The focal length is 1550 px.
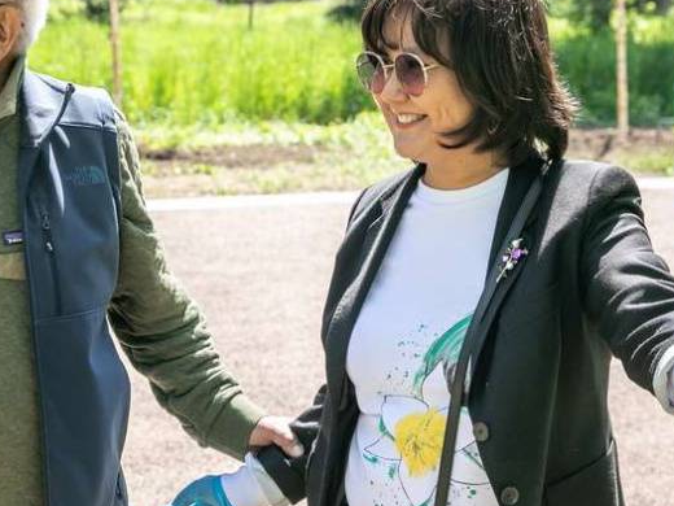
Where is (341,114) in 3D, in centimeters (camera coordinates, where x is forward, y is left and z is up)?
(1652, -4, 146)

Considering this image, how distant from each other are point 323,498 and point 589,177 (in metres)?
0.64

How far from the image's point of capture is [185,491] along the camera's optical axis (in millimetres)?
2629

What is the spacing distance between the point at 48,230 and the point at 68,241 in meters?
0.04

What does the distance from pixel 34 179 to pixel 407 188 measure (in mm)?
592

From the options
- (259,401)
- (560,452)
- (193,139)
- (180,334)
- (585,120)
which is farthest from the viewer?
(585,120)

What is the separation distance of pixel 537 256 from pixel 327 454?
0.47 metres

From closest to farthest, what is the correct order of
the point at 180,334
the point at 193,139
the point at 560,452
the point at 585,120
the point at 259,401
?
1. the point at 560,452
2. the point at 180,334
3. the point at 259,401
4. the point at 193,139
5. the point at 585,120

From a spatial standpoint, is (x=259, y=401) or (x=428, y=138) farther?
(x=259, y=401)

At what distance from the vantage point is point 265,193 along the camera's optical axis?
12173mm

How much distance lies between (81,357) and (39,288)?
0.41 ft

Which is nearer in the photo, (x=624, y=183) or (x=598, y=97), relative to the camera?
(x=624, y=183)

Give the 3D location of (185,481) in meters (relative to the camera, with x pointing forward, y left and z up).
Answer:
(5.55, 0.54, -0.82)

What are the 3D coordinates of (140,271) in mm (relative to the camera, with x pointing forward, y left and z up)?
(2637, 336, -32)

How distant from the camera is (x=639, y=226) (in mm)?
2300

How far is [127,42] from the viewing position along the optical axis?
17740 mm

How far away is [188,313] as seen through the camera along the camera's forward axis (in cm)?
279

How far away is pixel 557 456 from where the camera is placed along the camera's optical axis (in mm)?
2266

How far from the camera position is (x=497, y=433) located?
2185 millimetres

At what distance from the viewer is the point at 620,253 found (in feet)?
7.28

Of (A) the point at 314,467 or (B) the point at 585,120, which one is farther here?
(B) the point at 585,120

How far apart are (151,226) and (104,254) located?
25 cm

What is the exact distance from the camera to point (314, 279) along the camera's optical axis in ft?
30.1
